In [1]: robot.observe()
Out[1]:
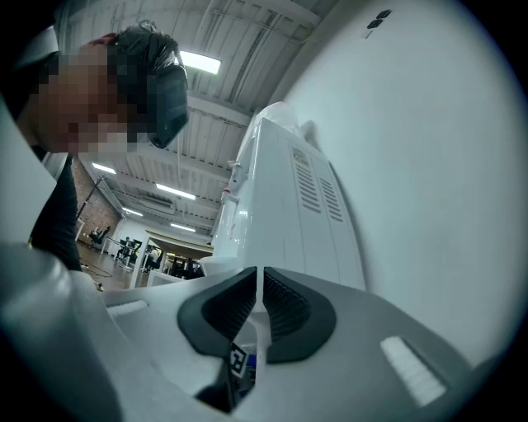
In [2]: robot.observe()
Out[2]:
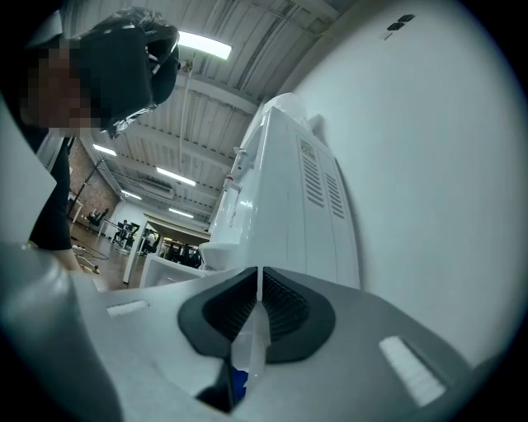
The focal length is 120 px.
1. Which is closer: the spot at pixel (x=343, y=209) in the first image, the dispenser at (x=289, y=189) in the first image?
the dispenser at (x=289, y=189) in the first image
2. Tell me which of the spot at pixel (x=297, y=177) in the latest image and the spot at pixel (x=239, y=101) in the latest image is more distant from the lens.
the spot at pixel (x=239, y=101) in the latest image
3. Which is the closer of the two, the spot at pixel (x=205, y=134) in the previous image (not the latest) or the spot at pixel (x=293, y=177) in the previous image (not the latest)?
the spot at pixel (x=293, y=177) in the previous image (not the latest)
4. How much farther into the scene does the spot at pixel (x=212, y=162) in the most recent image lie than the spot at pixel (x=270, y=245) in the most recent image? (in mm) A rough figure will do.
about 2661 millimetres
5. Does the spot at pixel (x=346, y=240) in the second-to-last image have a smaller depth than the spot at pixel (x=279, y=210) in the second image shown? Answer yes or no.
no
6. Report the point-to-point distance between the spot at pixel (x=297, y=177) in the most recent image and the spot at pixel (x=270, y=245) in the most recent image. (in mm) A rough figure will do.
about 128 millimetres
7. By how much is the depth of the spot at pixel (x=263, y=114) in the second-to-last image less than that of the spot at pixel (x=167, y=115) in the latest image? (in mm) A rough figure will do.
1355 millimetres
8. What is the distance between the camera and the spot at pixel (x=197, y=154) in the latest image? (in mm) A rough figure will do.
about 2606 millimetres
